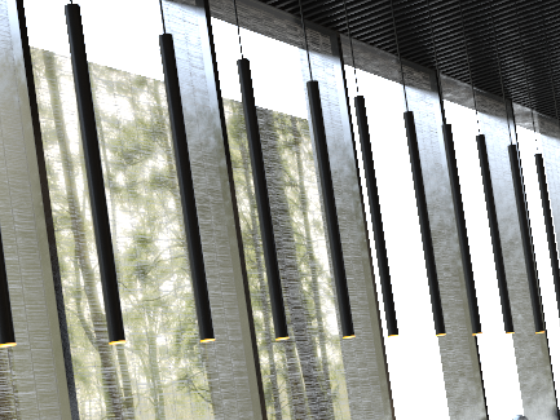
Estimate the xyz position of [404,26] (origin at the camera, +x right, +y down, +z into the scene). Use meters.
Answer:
(0.91, -1.32, 8.51)

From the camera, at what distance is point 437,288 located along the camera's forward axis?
6.30 m

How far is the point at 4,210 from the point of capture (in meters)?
5.59

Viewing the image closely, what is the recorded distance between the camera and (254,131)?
5.21 m

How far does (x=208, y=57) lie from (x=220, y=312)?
1554 mm

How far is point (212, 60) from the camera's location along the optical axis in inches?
281

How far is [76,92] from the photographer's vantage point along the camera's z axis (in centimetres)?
438

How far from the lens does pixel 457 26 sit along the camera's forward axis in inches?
339

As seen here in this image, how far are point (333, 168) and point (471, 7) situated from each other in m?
1.50

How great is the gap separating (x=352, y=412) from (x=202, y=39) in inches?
110

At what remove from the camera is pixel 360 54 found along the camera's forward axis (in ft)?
28.8

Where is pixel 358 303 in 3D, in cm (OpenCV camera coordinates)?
(56, 66, 813)

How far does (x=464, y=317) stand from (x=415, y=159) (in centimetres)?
316

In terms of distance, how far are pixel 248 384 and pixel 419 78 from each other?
370 cm

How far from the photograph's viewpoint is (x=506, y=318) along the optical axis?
7.01 metres

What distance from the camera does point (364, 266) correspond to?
8124 mm

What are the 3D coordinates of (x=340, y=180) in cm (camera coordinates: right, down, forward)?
(43, -20, 815)
